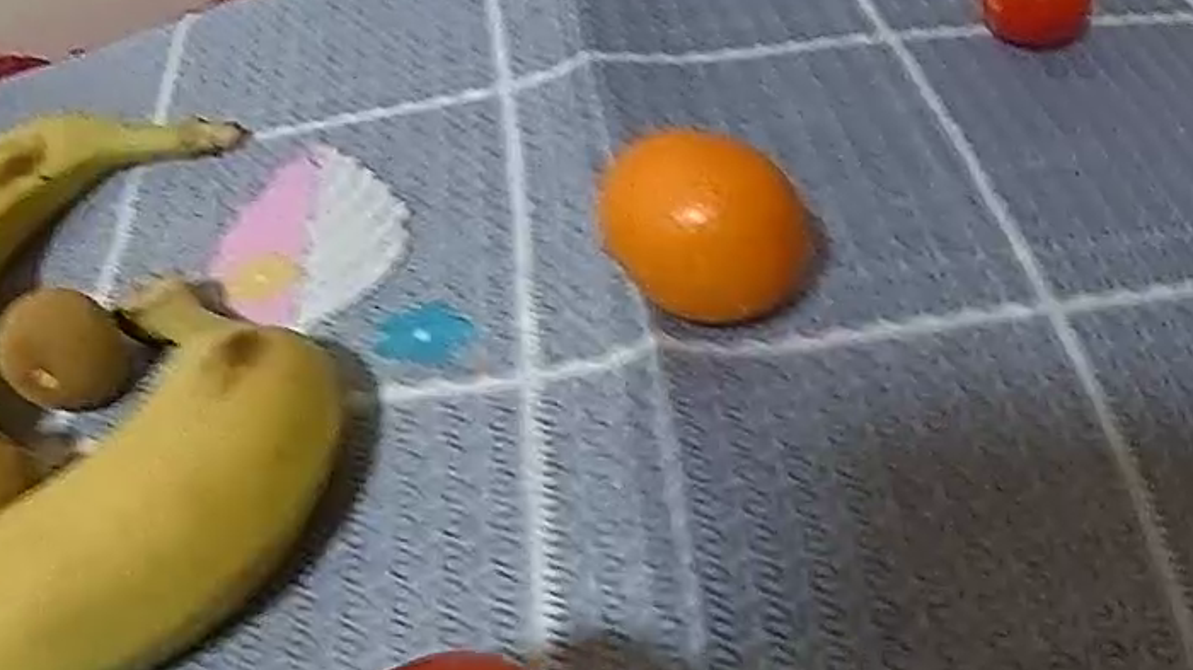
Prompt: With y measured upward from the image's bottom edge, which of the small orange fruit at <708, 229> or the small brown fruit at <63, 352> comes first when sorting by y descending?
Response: The small orange fruit.

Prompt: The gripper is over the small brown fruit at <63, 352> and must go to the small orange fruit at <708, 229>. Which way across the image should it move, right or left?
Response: Right.

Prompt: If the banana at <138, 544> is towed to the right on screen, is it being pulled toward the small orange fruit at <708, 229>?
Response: Yes.

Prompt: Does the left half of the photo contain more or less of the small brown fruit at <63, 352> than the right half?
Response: More.

